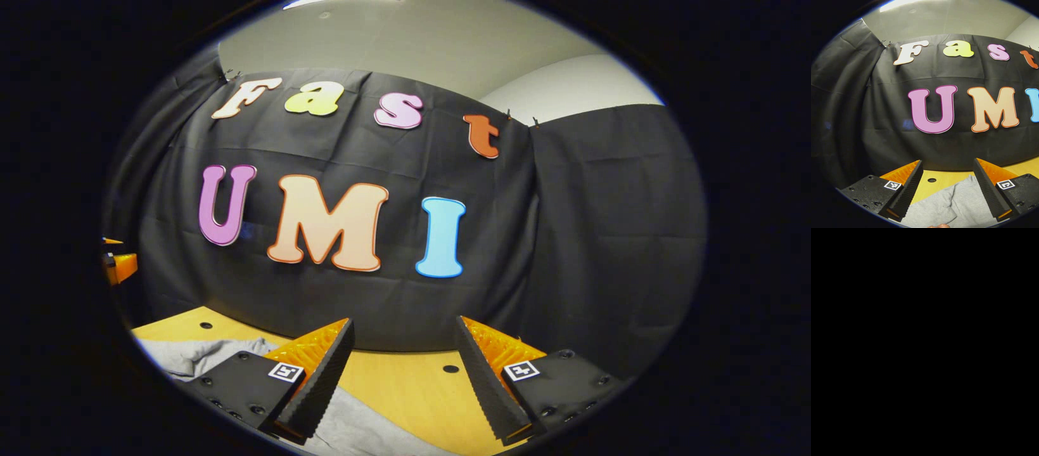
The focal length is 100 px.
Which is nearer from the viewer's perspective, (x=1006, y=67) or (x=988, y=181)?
(x=988, y=181)

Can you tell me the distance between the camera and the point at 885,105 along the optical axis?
0.694 metres

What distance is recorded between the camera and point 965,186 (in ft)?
1.197

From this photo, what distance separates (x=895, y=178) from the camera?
89mm

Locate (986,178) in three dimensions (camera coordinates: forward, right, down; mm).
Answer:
(68, 58, 76)

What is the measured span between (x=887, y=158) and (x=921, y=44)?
105.9 centimetres

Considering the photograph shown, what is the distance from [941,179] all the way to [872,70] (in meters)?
1.034

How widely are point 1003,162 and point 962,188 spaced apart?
0.330 m

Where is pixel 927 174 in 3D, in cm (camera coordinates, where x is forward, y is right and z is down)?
(56.5, -0.9, 44.8)

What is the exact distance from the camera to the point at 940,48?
65.0cm

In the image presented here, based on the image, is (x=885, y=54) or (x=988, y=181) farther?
(x=885, y=54)

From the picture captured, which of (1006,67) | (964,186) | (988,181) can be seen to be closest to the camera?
(988,181)

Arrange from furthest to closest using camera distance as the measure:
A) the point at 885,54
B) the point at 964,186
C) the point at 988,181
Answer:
1. the point at 885,54
2. the point at 964,186
3. the point at 988,181

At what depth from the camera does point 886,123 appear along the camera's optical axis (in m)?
0.682

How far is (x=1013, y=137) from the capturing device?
0.430m

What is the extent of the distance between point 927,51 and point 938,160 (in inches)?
35.97

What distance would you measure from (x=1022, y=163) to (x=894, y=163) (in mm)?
928

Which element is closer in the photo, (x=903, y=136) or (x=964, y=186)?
(x=964, y=186)

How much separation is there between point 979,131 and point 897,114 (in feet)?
1.764

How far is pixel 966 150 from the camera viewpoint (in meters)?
0.544

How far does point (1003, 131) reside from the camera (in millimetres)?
467

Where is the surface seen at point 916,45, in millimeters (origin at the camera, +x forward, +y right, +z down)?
(711, -123, -680)

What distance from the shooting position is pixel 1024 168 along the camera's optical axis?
0.300 m
